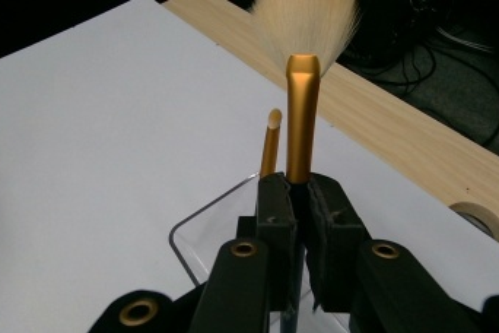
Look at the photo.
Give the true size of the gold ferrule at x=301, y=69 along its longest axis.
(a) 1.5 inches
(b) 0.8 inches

(a) 1.5 inches

